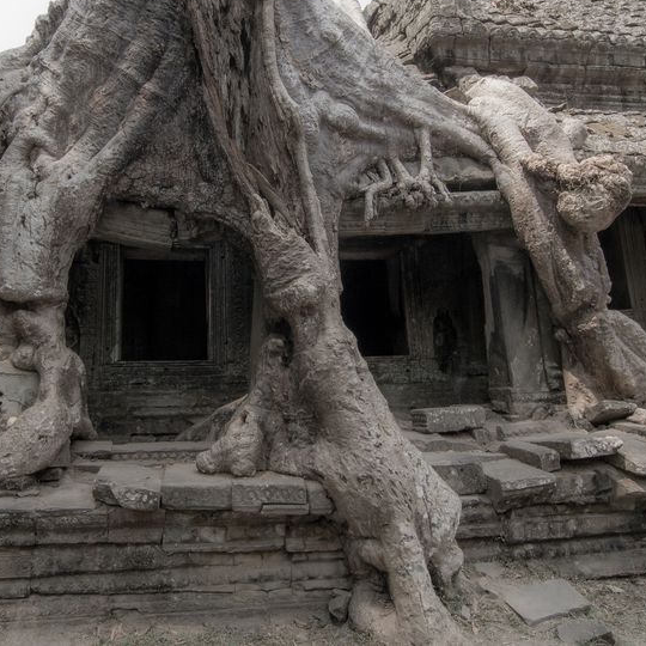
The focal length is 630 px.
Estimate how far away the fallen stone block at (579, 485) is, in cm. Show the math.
Opposite edges: (555, 485), (610, 485)
Physical size ≈ 34.4 cm
Apparent size = 610 − 555 = 55 px
Distance from the camera = focal length × physical size / apparent size = 630 × 34.4 / 55 = 394.0 cm
